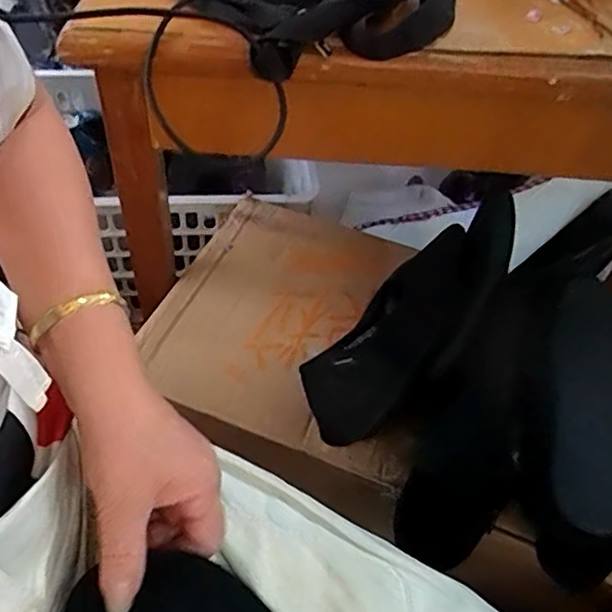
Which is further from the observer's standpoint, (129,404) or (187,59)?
(187,59)

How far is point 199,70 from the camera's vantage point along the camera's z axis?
509mm

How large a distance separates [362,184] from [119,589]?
3.391ft

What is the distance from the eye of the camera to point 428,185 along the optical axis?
1127 mm

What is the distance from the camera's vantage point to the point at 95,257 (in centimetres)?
35.8

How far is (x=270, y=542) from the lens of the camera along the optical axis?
0.38m

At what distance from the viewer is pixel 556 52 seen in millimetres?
510

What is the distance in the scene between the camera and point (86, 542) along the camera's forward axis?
1.155 feet

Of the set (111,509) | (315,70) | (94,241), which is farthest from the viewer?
(315,70)

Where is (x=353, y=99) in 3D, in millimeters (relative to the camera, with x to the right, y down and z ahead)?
(37, -169, 515)

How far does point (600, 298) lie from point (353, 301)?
24.3 cm

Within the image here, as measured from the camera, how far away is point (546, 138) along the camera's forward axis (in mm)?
546

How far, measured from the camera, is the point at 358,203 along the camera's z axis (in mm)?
1243

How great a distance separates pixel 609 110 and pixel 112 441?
18.13 inches

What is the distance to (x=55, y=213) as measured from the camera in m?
0.35

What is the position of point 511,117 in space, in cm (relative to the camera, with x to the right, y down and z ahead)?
(16.4, -15.3, 51.9)

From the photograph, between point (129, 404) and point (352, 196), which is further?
point (352, 196)

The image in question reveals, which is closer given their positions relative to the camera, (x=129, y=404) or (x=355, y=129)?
(x=129, y=404)

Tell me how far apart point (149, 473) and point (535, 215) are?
0.92 m

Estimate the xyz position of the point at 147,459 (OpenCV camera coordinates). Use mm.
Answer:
(-86, 82, 316)

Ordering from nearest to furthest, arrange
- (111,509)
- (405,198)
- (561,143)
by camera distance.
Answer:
1. (111,509)
2. (561,143)
3. (405,198)

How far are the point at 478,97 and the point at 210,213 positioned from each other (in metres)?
0.45

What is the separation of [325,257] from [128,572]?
481mm
